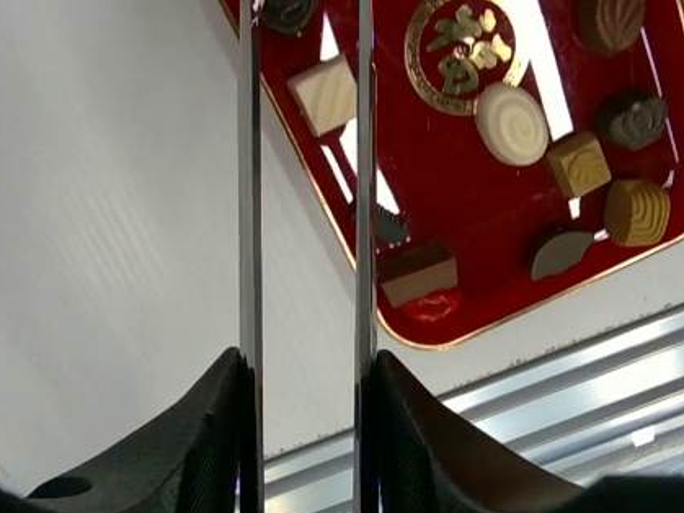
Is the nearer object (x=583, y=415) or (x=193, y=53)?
(x=193, y=53)

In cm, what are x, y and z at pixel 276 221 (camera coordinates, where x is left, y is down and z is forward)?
(3.0, -1.6, 29.8)

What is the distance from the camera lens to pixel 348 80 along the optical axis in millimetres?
265

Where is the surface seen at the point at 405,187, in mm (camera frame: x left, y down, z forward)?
(-29, -31, 297)

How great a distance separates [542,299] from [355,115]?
123mm

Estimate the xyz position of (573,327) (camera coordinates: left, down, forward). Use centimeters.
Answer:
(-11.9, 3.7, 33.1)

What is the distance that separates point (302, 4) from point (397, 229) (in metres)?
0.103

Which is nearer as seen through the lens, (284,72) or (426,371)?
(284,72)

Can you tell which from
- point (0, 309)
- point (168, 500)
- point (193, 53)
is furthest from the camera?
point (0, 309)

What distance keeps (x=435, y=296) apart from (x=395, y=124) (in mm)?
81

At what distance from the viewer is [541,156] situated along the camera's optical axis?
0.287 metres

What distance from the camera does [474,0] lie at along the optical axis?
0.274 m

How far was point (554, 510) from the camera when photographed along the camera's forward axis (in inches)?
1.64

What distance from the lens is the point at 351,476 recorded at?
347 mm

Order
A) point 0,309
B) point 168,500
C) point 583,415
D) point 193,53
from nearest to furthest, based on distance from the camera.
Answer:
point 168,500, point 193,53, point 0,309, point 583,415

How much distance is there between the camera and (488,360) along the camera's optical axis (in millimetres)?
333

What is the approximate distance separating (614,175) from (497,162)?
0.184 ft

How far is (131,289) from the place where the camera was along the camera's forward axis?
11.88 inches

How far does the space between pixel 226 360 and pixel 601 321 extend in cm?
25.2

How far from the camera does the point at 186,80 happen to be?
0.902 ft

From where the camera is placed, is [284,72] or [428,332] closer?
[284,72]

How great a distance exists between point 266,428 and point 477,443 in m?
0.257

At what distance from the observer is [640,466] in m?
0.363
